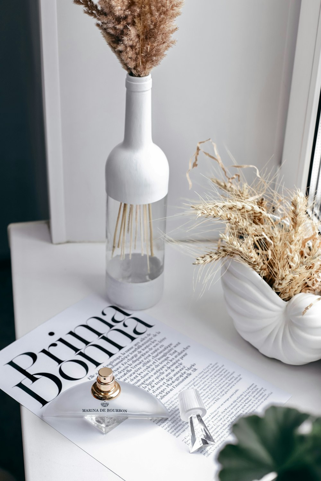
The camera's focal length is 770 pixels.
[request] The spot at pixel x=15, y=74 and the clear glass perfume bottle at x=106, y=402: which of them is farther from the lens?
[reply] the spot at pixel x=15, y=74
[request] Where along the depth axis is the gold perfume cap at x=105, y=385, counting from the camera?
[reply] 30.3 in
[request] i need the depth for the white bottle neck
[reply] 33.0 in
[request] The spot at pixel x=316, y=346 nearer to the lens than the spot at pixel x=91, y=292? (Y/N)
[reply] Y
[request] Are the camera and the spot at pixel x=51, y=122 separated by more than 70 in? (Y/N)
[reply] N
